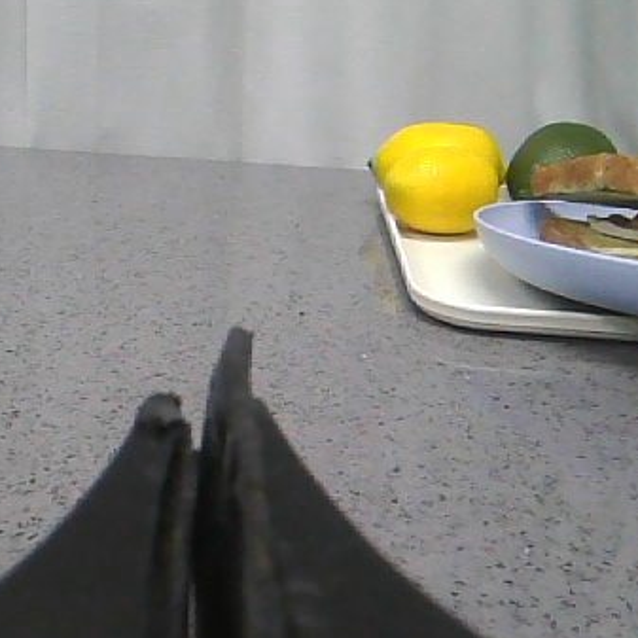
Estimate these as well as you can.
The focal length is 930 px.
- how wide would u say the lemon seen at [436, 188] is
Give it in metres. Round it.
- 0.07 meters
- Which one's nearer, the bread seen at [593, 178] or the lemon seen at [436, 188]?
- the bread
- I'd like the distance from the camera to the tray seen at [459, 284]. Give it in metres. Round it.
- 0.51 meters
